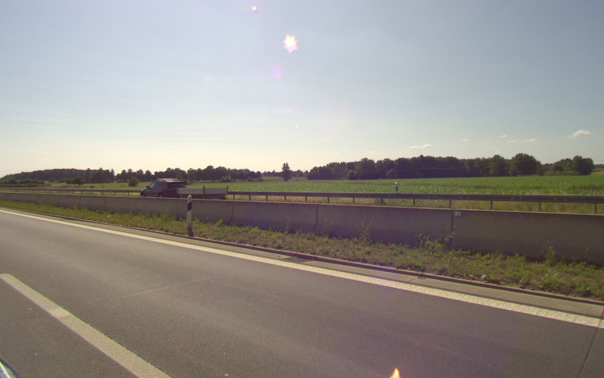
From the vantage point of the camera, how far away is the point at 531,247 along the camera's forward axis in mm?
6421

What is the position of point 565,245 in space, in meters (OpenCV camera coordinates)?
(4.23, 0.88, 6.11)

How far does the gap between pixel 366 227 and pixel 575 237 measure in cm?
399

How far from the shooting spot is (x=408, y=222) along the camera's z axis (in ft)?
26.4

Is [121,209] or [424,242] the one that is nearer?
[424,242]

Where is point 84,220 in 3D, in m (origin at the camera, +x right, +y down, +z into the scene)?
(-9.60, 1.36, 17.43)

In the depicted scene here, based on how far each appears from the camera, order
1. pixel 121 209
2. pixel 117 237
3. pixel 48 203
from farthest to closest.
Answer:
pixel 48 203 → pixel 121 209 → pixel 117 237

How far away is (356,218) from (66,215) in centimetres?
1639

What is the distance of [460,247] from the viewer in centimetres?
715

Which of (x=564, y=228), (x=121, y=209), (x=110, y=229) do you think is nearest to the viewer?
(x=564, y=228)

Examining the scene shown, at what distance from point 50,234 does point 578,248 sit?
44.7ft

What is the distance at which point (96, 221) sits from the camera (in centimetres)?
1650

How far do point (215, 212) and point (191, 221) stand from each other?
3.93 feet

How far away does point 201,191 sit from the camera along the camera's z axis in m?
24.0

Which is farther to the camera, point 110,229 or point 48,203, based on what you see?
point 48,203

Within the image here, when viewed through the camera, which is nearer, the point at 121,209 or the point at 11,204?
the point at 121,209

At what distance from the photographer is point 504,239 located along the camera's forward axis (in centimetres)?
677

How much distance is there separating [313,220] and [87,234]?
7255 millimetres

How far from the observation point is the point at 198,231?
11.7 m

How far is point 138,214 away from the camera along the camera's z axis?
1655 centimetres

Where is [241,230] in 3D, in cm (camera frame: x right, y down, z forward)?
(-170, 113, 1105)

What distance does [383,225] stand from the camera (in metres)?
8.46

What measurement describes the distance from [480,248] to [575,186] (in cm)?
4543
